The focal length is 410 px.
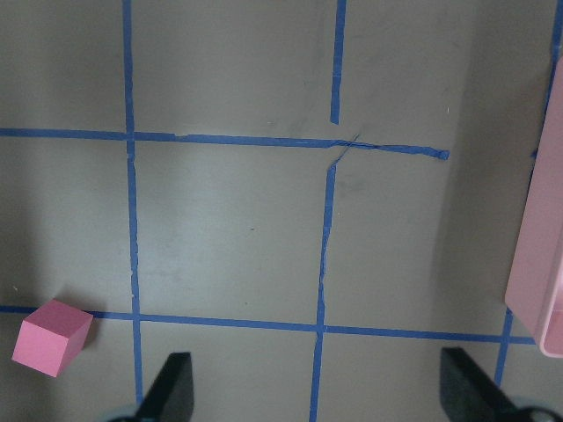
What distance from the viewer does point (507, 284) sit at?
509 mm

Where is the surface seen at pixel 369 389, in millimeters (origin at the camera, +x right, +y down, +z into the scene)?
(113, 246, 550)

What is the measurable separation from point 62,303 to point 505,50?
631mm

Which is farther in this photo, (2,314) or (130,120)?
(2,314)

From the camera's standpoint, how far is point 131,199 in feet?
1.678

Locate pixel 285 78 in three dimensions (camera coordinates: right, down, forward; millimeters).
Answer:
(-2, -150, 471)

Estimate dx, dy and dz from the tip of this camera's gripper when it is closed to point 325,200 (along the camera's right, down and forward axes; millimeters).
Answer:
(36, -69, 340)

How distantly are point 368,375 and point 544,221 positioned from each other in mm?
291

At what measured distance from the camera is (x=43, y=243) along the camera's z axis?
532 millimetres

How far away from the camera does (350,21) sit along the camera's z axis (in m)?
0.454

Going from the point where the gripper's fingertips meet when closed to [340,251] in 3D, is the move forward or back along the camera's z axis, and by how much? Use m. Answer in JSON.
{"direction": "forward", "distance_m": 0.353}

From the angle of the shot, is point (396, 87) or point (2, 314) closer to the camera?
point (396, 87)

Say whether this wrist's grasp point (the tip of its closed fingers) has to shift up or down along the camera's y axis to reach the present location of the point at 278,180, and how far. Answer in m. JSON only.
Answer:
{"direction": "up", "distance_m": 0.094}

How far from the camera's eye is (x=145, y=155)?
0.498 meters

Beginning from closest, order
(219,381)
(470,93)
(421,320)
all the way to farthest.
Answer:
1. (470,93)
2. (421,320)
3. (219,381)

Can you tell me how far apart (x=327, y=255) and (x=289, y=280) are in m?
0.059

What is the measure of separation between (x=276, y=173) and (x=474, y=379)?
392 millimetres

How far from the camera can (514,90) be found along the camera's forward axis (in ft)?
1.511

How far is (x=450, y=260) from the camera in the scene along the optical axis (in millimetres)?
507

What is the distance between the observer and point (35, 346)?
0.499 metres

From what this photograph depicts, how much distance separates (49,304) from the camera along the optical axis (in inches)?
21.05

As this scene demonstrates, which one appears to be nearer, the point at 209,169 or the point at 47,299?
the point at 209,169

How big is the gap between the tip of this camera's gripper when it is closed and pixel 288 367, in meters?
0.420

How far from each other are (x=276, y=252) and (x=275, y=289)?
5.0 centimetres

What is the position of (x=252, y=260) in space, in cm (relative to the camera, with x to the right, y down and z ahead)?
(-4.3, 6.7, 52.1)

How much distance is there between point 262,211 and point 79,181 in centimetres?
23.3

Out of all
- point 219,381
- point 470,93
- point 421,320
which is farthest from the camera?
point 219,381
